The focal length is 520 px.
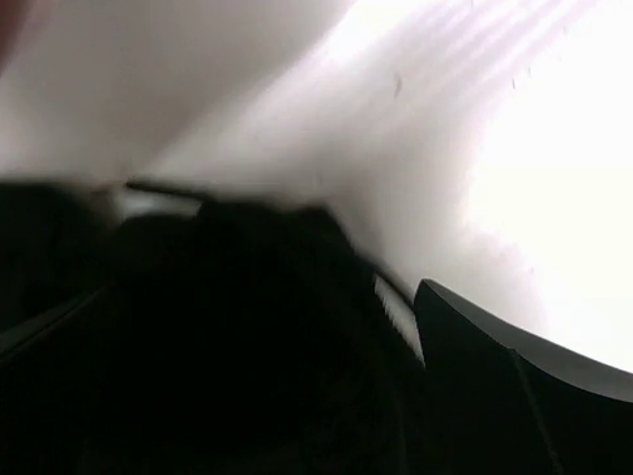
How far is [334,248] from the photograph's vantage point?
6.80 inches

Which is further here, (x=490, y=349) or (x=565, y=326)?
(x=565, y=326)

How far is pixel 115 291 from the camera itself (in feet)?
0.572

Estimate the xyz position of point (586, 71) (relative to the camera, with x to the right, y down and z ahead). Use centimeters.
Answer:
(7.5, -4.6, 14.6)

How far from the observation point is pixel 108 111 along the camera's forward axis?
0.163 meters

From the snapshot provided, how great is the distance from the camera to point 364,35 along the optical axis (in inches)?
5.82

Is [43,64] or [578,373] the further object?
[43,64]

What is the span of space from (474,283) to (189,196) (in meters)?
0.099

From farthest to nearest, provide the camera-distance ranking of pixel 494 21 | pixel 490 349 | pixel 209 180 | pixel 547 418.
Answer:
pixel 209 180 → pixel 494 21 → pixel 490 349 → pixel 547 418

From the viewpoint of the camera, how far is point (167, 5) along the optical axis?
0.489ft

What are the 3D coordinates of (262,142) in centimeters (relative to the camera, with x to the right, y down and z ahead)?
(-1.7, -3.0, 16.3)

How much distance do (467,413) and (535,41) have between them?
102 mm

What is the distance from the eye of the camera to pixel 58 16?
15.3 cm

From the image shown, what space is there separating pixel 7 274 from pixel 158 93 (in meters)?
0.086

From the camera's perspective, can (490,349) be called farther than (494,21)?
No

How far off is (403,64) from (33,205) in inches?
5.30

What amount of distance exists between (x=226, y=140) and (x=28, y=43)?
7.2 cm

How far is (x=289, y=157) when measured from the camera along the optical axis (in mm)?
163

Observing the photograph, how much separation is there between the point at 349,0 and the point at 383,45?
0.016 metres

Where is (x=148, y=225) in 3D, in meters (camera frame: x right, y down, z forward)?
(-0.059, -0.004, 0.175)

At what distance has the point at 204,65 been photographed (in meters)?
0.155

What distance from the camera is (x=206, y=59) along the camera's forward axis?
15.4 centimetres

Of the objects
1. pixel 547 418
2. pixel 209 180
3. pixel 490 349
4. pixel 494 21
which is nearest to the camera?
pixel 547 418
